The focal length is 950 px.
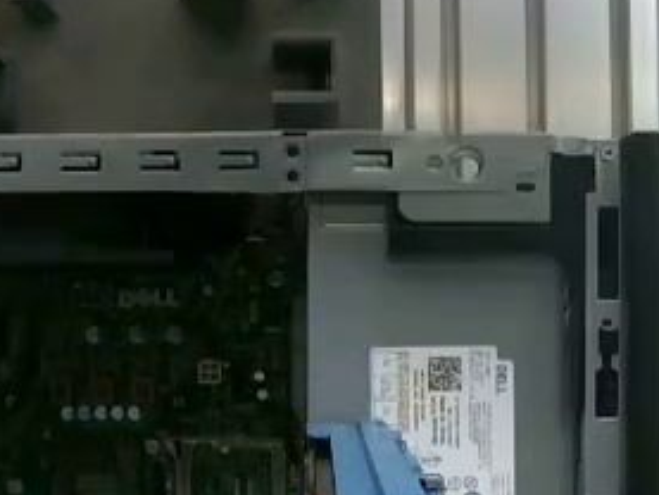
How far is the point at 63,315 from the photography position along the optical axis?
1.363ft

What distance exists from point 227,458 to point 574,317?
0.191m

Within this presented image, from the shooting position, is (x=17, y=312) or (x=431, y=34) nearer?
(x=17, y=312)

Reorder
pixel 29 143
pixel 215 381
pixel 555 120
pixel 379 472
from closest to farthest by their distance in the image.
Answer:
pixel 379 472 < pixel 29 143 < pixel 215 381 < pixel 555 120

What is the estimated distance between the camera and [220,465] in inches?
16.15

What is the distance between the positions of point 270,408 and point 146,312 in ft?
0.226

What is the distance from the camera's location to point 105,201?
10.95 inches

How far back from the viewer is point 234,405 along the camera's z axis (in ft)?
1.355

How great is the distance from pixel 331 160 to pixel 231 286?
0.161m

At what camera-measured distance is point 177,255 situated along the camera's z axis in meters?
0.287

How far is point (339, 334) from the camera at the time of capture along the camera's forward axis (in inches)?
10.97

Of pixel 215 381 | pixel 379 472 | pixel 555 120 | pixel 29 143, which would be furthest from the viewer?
pixel 555 120

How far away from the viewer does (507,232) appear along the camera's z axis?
27.7 cm

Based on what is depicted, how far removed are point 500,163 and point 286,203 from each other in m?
0.084

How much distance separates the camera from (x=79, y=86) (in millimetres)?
433

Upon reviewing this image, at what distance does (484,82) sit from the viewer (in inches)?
17.56

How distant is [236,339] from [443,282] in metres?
0.158

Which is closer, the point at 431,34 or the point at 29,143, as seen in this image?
the point at 29,143

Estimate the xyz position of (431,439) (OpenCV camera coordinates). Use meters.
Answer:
(0.030, 0.057, 0.277)

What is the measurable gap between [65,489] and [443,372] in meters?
0.212

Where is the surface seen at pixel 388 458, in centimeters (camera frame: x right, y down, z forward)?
(1.2, 4.3, 19.0)

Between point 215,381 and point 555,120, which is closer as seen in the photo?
point 215,381

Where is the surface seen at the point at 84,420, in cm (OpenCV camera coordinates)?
(-10.7, 7.6, 40.8)
